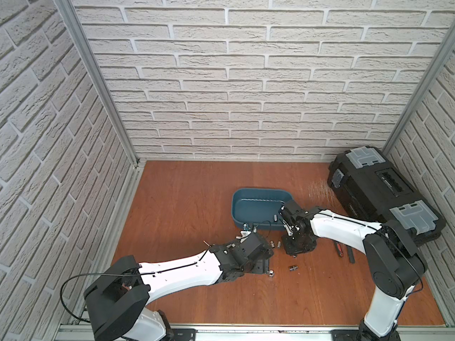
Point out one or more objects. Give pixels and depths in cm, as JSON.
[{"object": "black grey toolbox", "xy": [361, 178], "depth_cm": 95.4}]
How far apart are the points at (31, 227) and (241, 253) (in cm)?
54.5
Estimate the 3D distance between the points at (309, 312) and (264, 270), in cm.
22.6
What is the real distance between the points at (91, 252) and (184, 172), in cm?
48.3
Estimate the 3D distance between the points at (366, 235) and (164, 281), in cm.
40.9
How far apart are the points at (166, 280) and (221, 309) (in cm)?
41.4
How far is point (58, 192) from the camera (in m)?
0.751
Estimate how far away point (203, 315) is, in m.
0.809
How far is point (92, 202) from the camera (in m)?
0.935
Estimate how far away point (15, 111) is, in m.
0.605
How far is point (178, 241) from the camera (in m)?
0.962
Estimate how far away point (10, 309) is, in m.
0.611
